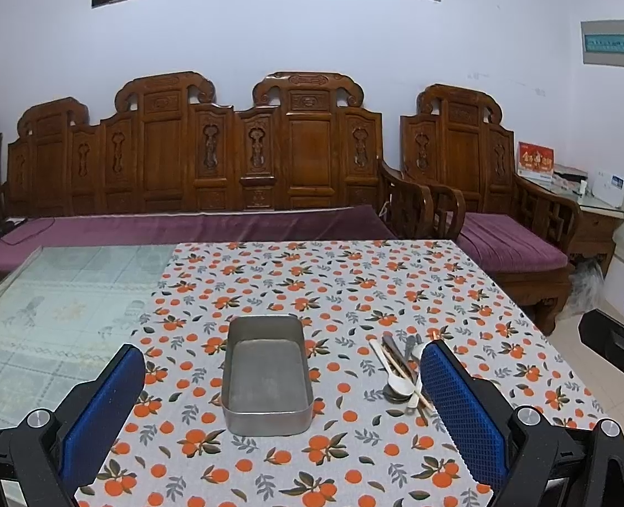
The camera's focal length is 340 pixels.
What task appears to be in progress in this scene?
Sorting utensils on a table
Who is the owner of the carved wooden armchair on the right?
The photo does not show who owns the armchair.
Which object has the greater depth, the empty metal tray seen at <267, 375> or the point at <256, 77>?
The more distant is the point at <256, 77>.
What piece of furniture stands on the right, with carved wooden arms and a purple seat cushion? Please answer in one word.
Armchair
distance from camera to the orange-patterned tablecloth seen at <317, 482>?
I'd say 0.35 m.
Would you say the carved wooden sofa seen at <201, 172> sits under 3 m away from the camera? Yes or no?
yes
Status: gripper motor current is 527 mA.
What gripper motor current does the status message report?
527 mA
